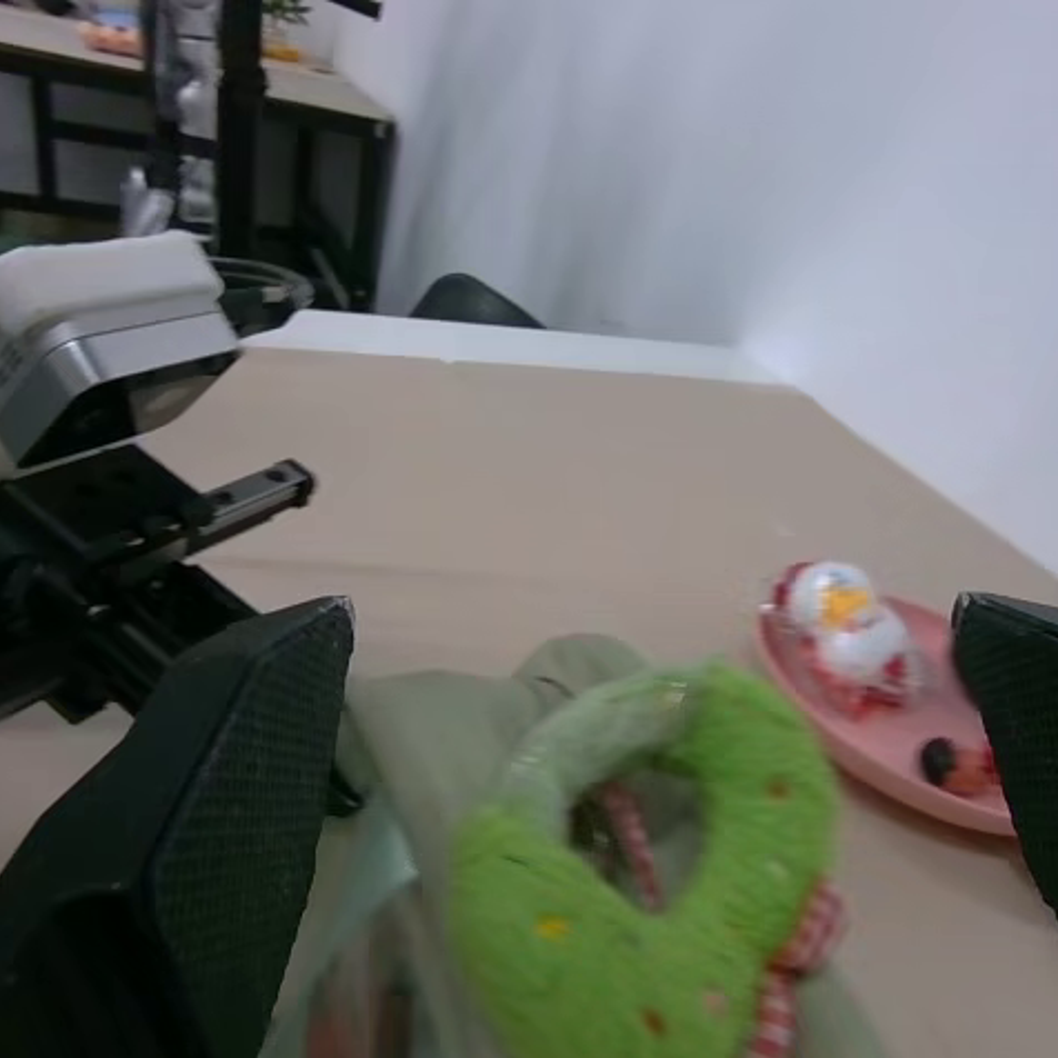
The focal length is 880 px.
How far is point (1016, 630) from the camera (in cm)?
8.9
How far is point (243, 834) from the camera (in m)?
0.071
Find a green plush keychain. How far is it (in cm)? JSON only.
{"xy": [590, 979], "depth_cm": 16.9}
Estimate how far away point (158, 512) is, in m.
0.208
